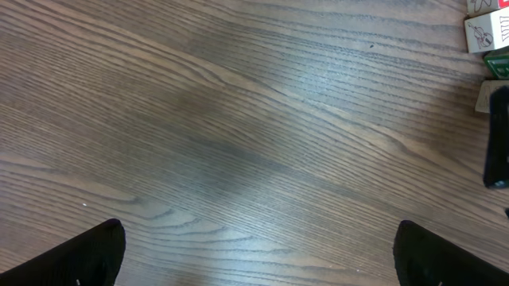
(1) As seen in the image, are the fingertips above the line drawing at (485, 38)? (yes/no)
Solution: No.
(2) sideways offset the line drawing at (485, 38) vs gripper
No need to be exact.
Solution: Estimate: 0.20 m to the right.
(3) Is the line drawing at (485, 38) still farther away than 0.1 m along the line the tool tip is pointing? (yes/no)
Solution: yes
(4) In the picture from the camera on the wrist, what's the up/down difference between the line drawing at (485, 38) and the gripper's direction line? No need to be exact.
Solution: 0.06 m up in the tool frame.
